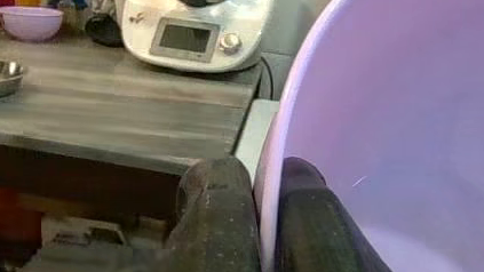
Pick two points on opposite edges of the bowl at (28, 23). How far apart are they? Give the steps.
Real size ≈ 11.6 cm
Endpoints: (3, 23), (60, 25)
Size in the image = √((60 − 3)² + (25 − 23)²) = 57 px
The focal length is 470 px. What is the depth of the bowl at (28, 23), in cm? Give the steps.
Depth = focal length × real size ÷ size in the image = 470 × 11.6 ÷ 57 = 95.6 cm
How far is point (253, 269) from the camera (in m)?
0.06
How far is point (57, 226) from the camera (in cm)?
110.9
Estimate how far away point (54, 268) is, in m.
0.98
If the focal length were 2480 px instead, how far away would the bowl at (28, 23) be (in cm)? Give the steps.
Depth = focal length × real size ÷ size in the image = 2480 × 11.6 ÷ 57 = 504.7 cm
